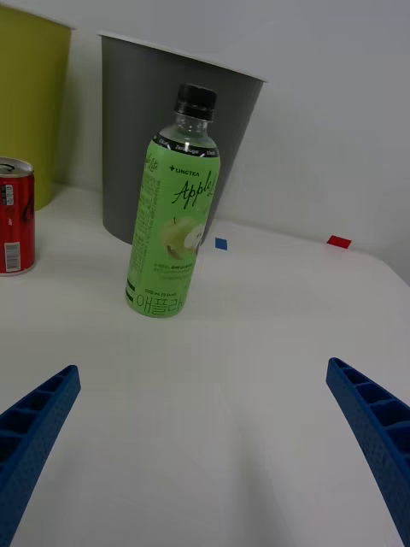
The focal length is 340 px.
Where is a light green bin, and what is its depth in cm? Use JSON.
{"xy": [30, 102], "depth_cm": 37.9}
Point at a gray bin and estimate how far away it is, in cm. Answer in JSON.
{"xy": [140, 136], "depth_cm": 37.2}
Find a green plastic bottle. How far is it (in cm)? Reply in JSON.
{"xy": [171, 218], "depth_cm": 27.7}
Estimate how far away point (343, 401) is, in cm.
13.2
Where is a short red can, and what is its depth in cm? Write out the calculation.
Position in the image: (15, 218)
Endpoints: (17, 160), (17, 273)
Size in pixels = 273 - 160 = 113 px
Physical size ≈ 10.8 cm
Distance = focal length · physical size / size in pixels = 340 · 10.8 / 113 = 32.5 cm
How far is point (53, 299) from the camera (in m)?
0.32
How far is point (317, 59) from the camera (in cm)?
47.9
